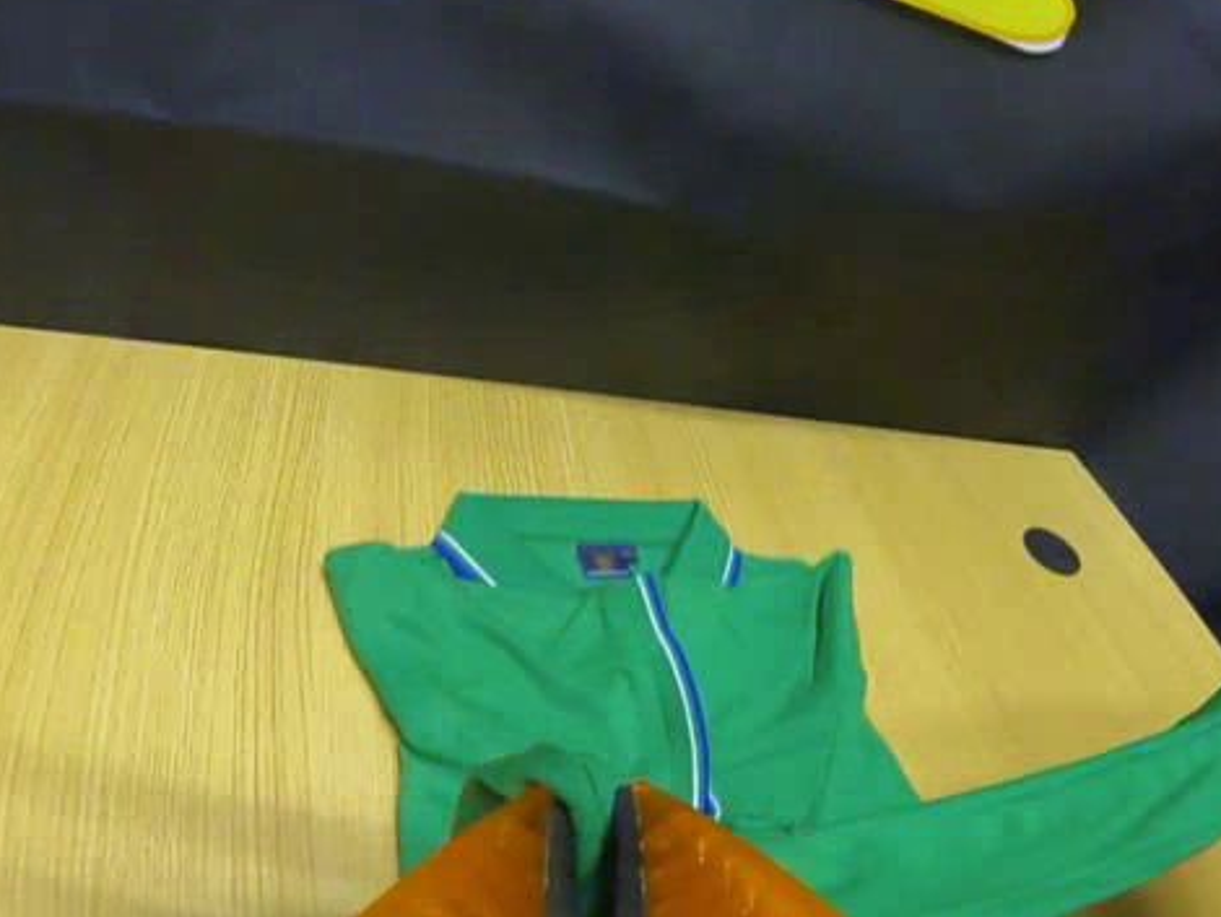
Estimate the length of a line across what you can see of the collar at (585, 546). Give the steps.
True span ≈ 16.7 cm
Edges: (435, 541), (736, 552)
Apparent span = √((736 - 435)² + (552 - 541)²) = 301 px
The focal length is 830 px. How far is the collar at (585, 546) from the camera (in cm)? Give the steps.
Distance from the camera = focal length × true span / apparent span = 830 × 16.7 / 301 = 46.0 cm
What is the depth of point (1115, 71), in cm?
38.7
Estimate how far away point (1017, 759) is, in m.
0.394
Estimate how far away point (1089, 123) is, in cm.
41.3
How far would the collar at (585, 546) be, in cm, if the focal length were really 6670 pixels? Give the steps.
Distance from the camera = focal length × true span / apparent span = 6670 × 16.7 / 301 = 370.1 cm
